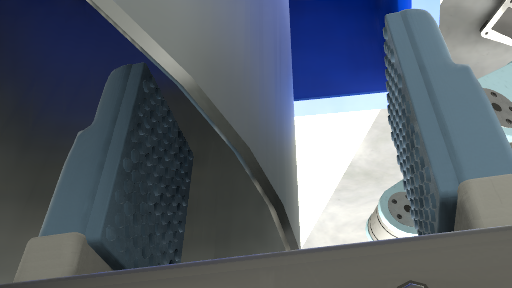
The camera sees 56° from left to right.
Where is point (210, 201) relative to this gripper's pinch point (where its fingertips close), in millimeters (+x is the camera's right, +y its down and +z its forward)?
(-28, 42, 109)

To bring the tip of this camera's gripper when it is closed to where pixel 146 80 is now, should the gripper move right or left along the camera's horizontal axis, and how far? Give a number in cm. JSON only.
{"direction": "left", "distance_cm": 3.3}

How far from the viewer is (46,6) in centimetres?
35.8

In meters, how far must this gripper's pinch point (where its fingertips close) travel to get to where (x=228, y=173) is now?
0.112

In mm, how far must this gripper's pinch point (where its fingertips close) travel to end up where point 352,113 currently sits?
361

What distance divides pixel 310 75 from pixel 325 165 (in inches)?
9.35

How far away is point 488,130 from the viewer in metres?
0.082

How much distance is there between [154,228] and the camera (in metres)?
0.112

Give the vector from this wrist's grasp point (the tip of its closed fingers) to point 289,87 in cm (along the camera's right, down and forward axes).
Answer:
(0.4, -0.2, 0.3)

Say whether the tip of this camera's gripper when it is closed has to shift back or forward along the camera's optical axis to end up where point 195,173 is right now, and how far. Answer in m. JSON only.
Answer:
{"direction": "forward", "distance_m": 0.132}

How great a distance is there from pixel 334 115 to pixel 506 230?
426 millimetres

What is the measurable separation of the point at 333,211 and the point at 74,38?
1.691 m

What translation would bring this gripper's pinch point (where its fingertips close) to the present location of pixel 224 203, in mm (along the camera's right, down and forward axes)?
(-20, 41, 97)

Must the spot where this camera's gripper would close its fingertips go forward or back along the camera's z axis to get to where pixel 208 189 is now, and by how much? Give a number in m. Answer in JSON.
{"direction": "forward", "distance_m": 0.116}

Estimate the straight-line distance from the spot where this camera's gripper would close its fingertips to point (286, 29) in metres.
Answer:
0.030

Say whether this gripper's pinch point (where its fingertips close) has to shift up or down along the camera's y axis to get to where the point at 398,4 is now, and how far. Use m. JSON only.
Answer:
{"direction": "up", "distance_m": 0.071}

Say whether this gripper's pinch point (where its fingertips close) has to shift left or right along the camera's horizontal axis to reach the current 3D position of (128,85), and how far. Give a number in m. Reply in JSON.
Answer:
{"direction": "left", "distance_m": 0.036}

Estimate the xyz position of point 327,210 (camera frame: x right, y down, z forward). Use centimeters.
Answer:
(28.8, 26.8, 194.8)

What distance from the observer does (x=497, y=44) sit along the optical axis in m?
1.282

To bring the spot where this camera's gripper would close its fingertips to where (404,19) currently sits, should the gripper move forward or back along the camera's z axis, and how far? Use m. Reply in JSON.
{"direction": "back", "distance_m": 0.023}
